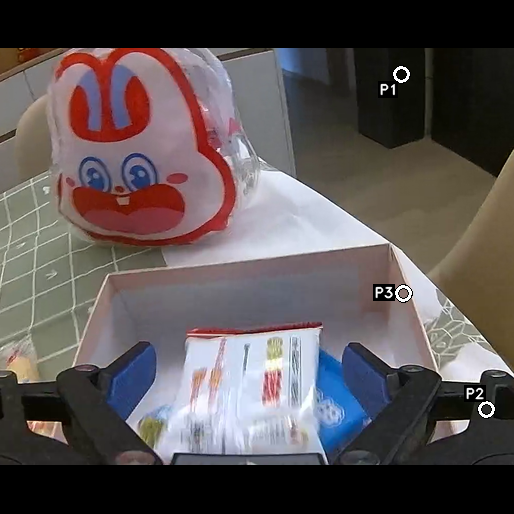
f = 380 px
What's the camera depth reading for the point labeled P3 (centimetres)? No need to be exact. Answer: ~21 centimeters
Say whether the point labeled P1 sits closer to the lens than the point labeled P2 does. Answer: no
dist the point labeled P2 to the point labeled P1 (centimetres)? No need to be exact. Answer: ~218 centimeters
